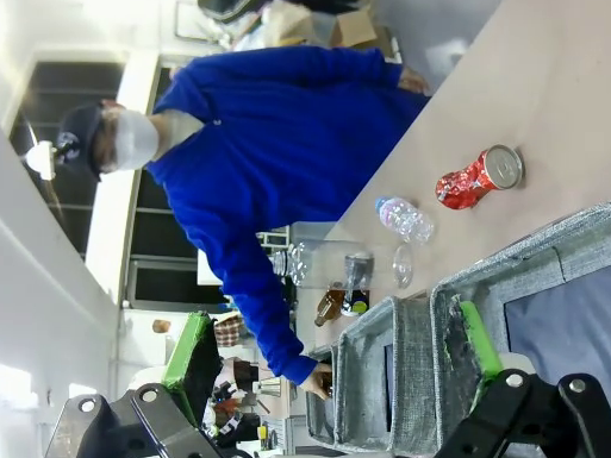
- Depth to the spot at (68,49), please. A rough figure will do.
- About 4.5 metres.
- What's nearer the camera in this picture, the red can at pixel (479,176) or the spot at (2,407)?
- The red can at pixel (479,176).
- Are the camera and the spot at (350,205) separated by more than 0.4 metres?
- Yes.
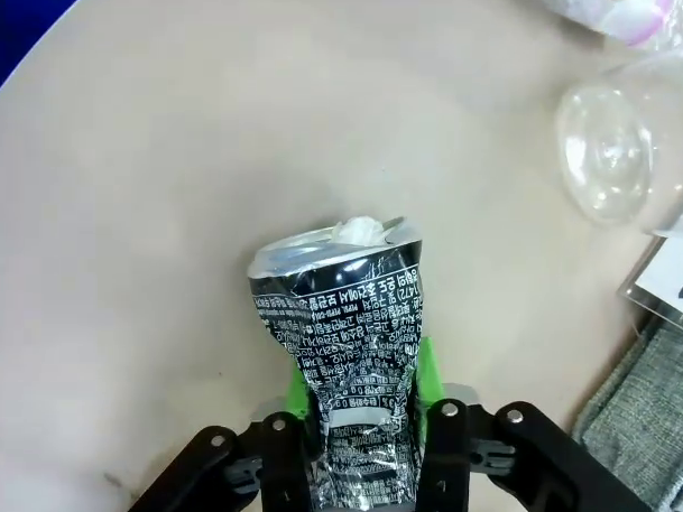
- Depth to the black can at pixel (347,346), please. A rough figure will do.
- About 0.1 metres.
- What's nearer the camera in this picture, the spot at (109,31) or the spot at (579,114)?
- The spot at (109,31).
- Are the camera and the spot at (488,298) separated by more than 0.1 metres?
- Yes.
